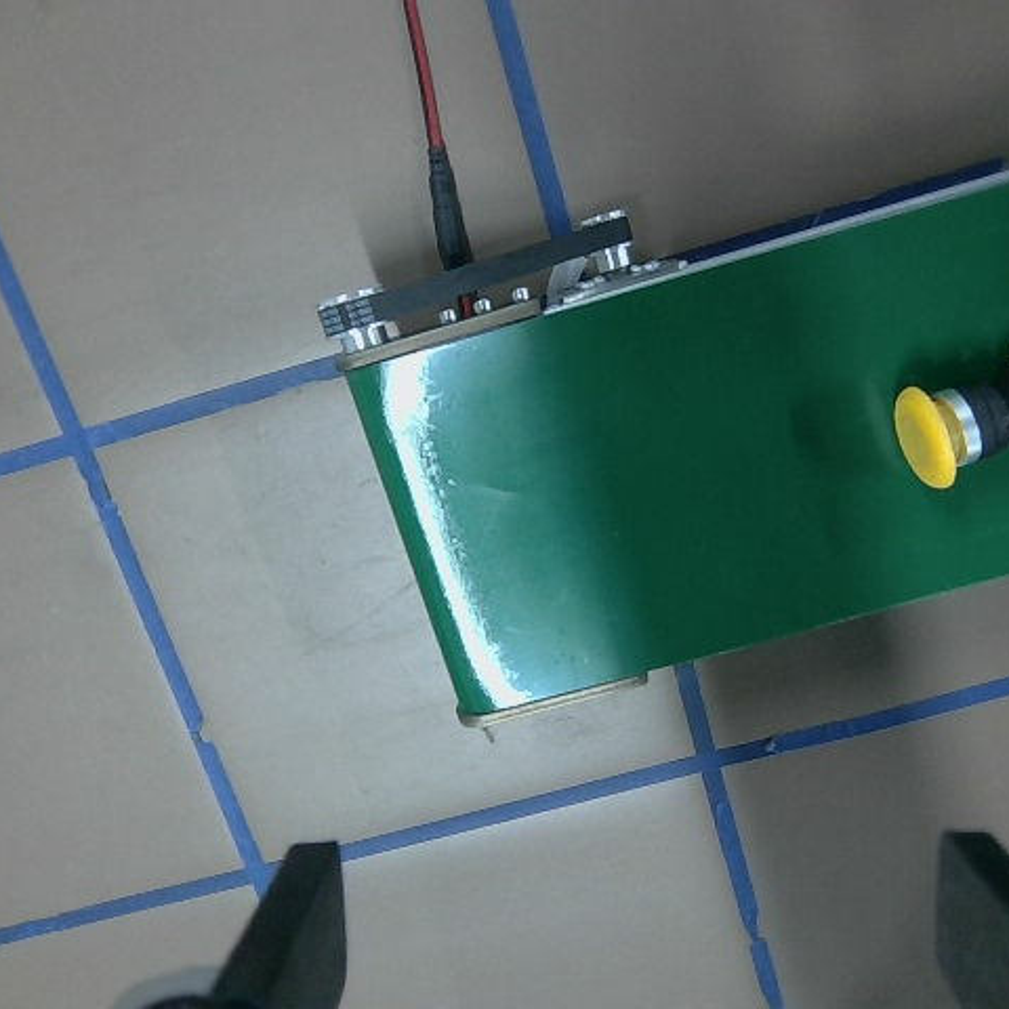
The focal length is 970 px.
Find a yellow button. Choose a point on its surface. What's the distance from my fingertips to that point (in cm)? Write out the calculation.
Where the fingertips would meet: at (632, 857), depth ≈ 16.0 cm
Yellow button: at (921, 429), depth ≈ 35.3 cm
Forward = object depth - fingertip depth = 35.3 - 16.0 = 19.3 cm
Right of the fingertips ≈ 12.0 cm
Down from the fingertips ≈ -8.6 cm
Straight-line distance = sqrt(forward^2 + right^2 + down^2) = sqrt(19.3^2 + 12.0^2 + (-8.6)^2) = 24.3 cm
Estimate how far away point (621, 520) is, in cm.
37.9
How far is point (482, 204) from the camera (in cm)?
41.6
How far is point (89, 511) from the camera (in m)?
0.454
